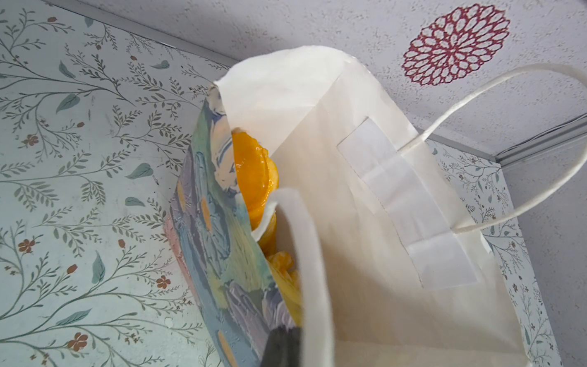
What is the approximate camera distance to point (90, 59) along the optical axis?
379 mm

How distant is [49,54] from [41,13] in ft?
0.21

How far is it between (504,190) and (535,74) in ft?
1.02

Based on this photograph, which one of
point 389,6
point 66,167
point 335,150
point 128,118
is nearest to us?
point 335,150

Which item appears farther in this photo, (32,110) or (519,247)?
(519,247)

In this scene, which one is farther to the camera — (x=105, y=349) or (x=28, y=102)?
(x=28, y=102)

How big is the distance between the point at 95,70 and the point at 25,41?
0.270 ft

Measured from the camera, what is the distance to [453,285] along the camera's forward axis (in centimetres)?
19.9

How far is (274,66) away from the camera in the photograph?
0.576ft

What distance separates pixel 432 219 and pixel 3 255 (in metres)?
0.40

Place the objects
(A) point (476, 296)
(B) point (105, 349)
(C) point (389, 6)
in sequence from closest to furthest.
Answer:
(A) point (476, 296)
(B) point (105, 349)
(C) point (389, 6)

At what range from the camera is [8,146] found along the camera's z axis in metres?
0.30

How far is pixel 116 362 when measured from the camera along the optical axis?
28.2cm

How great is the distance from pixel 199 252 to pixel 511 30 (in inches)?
24.09

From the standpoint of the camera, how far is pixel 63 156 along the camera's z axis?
12.81 inches

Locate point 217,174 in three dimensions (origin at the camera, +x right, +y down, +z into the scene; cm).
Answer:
(-3.9, -0.4, 14.0)

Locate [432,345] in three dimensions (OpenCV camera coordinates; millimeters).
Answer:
(104, 114, 209)

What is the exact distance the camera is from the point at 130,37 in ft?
1.36

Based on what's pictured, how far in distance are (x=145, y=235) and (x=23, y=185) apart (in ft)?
0.44

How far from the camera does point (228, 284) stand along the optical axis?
0.518 ft

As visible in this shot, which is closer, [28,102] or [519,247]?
[28,102]

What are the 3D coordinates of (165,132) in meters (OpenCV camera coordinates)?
(-0.182, -0.067, 0.391)

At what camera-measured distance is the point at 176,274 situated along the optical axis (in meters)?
0.33
